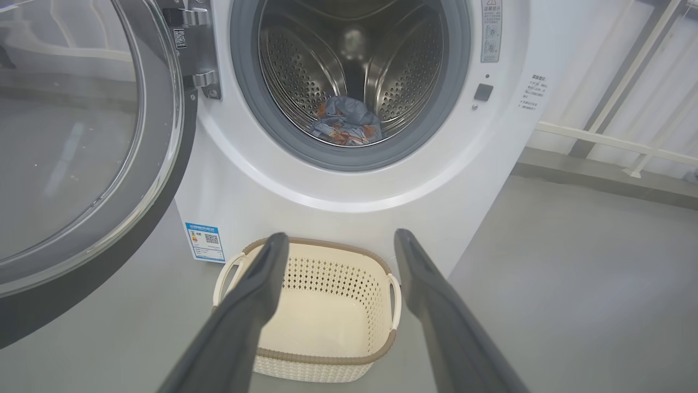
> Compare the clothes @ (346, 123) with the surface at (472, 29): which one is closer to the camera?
the surface at (472, 29)
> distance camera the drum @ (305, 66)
60.3 centimetres
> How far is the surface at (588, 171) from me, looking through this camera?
122.9 centimetres
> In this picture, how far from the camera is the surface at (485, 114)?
38.8 centimetres
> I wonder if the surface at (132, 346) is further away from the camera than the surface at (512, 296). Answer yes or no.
no
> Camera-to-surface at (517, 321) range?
57.9 centimetres
